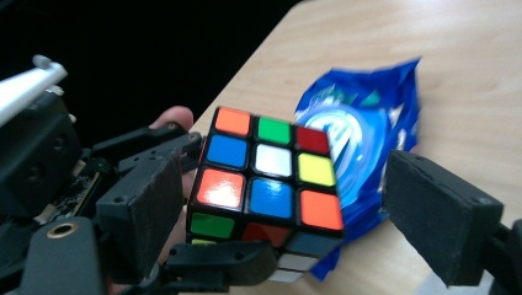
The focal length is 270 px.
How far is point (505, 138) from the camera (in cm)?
19.6
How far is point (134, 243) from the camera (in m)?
0.073
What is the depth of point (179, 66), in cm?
104.7
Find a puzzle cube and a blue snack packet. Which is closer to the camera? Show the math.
Puzzle cube: at (264, 196), depth ≈ 8.3 cm
Blue snack packet: at (360, 103), depth ≈ 27.4 cm
Comparison: 8.3 < 27.4
Answer: puzzle cube
